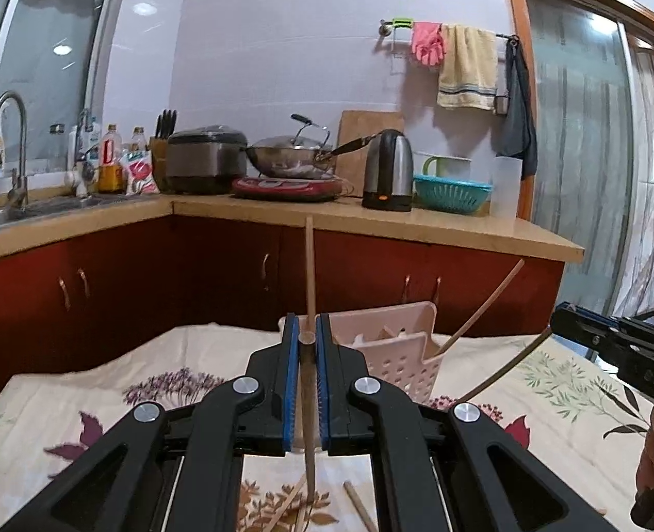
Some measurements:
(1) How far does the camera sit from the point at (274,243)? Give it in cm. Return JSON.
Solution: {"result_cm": 79.8}
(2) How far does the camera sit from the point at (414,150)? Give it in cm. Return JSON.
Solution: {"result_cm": 116.4}
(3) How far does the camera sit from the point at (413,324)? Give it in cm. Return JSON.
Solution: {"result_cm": 37.6}
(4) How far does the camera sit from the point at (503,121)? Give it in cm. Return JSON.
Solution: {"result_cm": 102.6}
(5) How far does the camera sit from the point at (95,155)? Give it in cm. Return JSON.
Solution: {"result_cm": 90.8}
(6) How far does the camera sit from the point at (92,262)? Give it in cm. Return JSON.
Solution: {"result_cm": 59.2}
